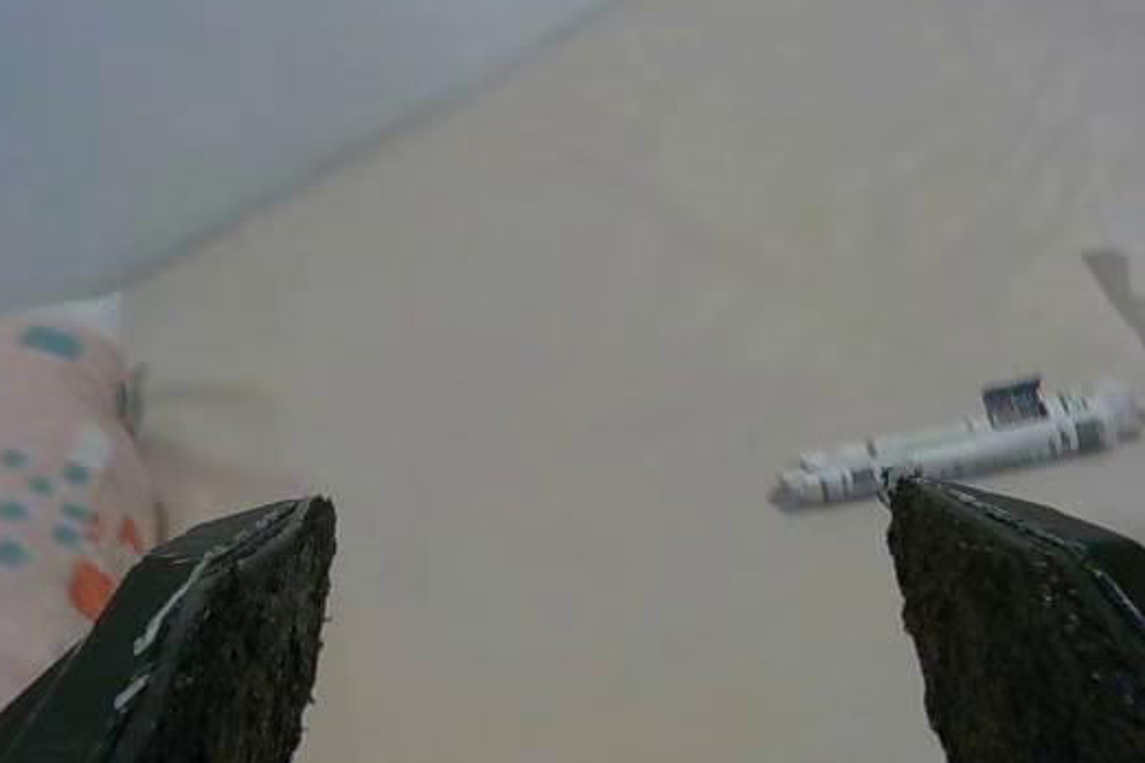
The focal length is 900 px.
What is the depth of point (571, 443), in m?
0.493
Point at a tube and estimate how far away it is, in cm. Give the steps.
Position in the image: (959, 443)
Endpoints: (774, 482), (1133, 397)
Span in pixels = √((1133 − 774)² + (482 − 397)²) = 369 px
Physical span ≈ 15.2 cm
Depth = focal length × physical span ÷ span in pixels = 900 × 15.2 ÷ 369 = 37.1 cm
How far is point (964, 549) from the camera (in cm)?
8.8
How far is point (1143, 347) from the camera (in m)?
0.400
